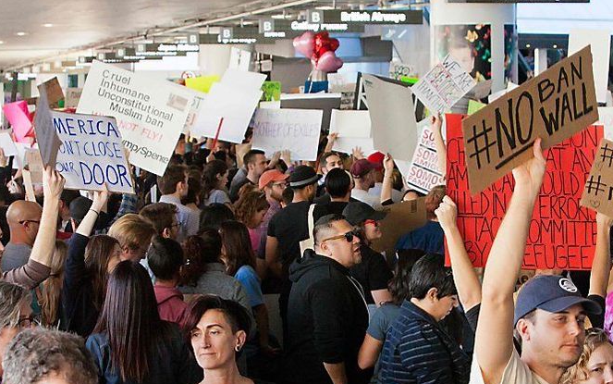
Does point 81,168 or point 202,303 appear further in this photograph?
point 81,168

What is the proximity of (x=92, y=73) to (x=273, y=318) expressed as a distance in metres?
3.03

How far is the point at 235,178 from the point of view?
1519 centimetres

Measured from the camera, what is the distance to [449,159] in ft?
18.0

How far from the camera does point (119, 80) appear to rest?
1036 centimetres

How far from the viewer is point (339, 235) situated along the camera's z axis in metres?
6.82

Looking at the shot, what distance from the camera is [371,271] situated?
802 centimetres

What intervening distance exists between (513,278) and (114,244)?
3.49 meters

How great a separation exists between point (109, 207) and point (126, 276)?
578cm

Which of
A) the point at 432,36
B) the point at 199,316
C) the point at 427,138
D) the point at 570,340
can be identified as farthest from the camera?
the point at 432,36

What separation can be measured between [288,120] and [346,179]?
5.44 metres

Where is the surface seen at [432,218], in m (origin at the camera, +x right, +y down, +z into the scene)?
(1.04, 0.22, 10.07)

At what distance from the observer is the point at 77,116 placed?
29.0ft

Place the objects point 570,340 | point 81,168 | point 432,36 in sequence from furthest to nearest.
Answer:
point 432,36 → point 81,168 → point 570,340

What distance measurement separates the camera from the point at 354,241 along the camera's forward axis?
6839mm

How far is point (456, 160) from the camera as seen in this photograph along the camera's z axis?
5.49 meters

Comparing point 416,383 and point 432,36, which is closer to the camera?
point 416,383

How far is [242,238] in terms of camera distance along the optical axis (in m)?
8.23

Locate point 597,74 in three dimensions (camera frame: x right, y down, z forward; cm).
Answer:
(295, -119, 1229)

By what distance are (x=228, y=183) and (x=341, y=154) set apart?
157cm

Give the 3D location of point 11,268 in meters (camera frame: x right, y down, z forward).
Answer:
(-1.89, 0.49, 7.80)

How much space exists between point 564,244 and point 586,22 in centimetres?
3786

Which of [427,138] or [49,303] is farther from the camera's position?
[427,138]
